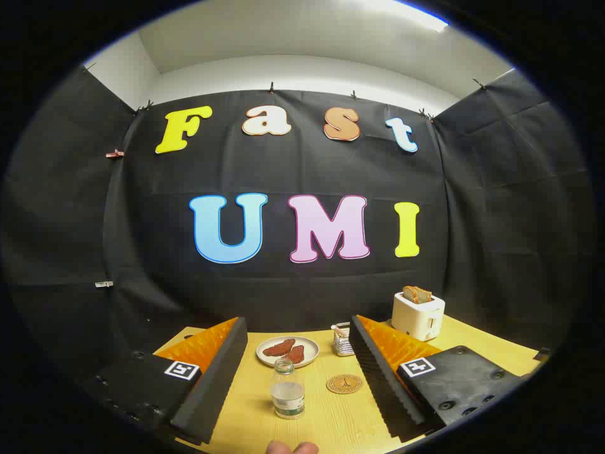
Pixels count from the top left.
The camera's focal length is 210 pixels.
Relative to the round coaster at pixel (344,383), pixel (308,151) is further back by 52.9 centimetres.
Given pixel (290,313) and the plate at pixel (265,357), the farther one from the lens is pixel (290,313).
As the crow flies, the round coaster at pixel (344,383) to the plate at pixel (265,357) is 26.9 centimetres.
